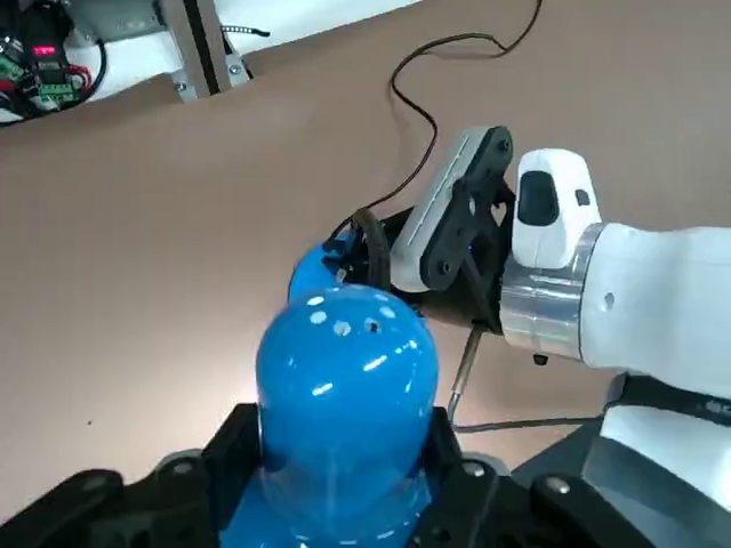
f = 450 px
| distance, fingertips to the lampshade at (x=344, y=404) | 4.5 centimetres |
